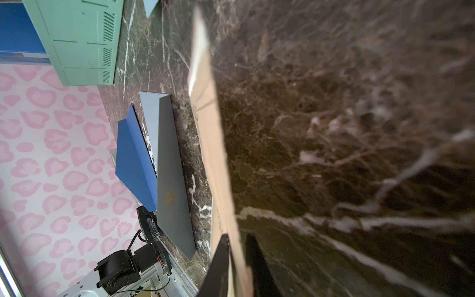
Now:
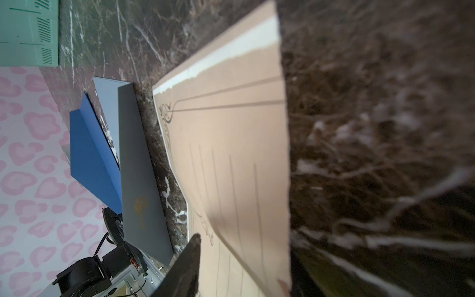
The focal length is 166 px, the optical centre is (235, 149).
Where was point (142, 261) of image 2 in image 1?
[168, 260]
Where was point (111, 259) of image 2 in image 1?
[141, 255]
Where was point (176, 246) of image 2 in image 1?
[198, 241]
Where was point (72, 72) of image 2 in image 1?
[123, 89]
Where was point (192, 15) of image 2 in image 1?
[218, 40]
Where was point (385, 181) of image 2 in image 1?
[371, 166]
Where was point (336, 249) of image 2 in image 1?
[336, 233]
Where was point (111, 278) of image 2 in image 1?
[140, 273]
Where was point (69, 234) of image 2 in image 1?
[109, 229]
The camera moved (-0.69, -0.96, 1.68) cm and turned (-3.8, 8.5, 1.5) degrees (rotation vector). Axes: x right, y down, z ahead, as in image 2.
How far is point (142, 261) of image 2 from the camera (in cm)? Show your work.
Match in image 1: (168, 260)
Lens distortion: small, but non-square pixels can throw off triangulation
Depth by eye ≈ 44.0 cm
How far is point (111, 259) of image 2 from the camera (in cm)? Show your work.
Match in image 1: (141, 255)
Lens distortion: small, but non-square pixels can throw off triangulation
Depth by eye ≈ 45.2 cm
